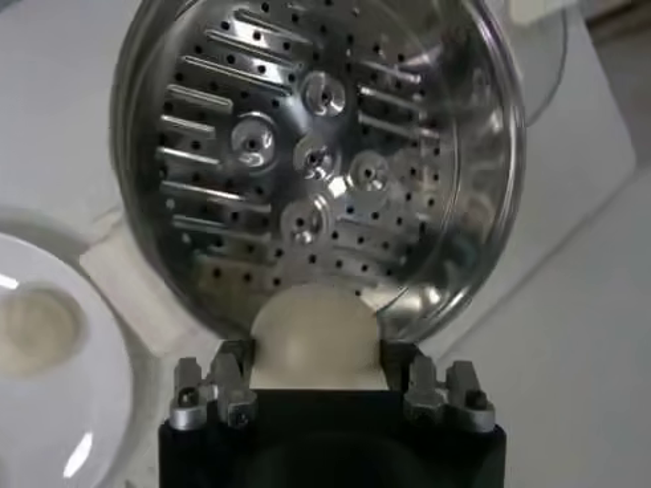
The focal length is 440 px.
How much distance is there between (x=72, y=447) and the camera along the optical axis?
0.422 meters

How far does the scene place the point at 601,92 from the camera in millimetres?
681

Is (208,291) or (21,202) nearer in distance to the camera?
(208,291)

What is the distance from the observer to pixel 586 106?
671 mm

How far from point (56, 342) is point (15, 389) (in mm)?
59

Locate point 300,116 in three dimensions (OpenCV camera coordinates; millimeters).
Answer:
(-20, -101, 345)

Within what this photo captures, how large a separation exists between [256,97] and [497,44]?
0.180 meters

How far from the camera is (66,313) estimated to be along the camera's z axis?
40.6cm

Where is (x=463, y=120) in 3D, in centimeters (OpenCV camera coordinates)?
(11.8, -10.6, 38.0)

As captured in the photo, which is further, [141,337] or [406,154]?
[141,337]

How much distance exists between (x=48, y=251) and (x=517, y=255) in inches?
23.30

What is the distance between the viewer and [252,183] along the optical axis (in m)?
0.335

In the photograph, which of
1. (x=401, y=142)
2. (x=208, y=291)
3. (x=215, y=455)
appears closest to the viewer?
(x=215, y=455)

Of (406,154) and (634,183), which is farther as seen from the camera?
(634,183)

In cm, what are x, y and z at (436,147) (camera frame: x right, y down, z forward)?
(9.9, -8.6, 39.7)

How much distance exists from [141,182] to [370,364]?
195mm

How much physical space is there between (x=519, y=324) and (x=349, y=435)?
547 millimetres

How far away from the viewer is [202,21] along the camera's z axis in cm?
30.7

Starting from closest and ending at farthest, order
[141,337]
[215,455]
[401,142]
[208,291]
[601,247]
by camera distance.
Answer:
[215,455] → [208,291] → [401,142] → [141,337] → [601,247]

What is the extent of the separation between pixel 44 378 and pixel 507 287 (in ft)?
1.917

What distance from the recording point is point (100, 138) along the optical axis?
419 millimetres

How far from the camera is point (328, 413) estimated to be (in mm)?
151

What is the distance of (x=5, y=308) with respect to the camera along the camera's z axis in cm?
39.0
